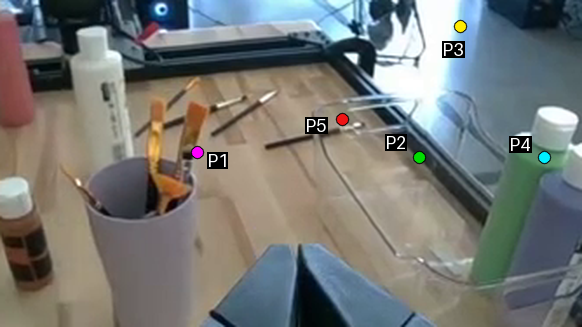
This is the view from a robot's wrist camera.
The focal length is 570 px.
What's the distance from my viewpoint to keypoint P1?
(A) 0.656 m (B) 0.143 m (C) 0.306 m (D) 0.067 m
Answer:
A
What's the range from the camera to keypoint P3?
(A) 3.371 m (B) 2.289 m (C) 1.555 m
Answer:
A
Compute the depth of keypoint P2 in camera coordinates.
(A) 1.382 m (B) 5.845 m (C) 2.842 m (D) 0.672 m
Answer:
D
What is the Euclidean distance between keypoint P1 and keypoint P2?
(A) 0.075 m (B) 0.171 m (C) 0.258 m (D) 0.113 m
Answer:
C
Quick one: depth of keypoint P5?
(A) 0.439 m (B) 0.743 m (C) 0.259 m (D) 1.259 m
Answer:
B
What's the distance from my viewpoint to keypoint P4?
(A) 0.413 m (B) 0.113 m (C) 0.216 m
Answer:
A
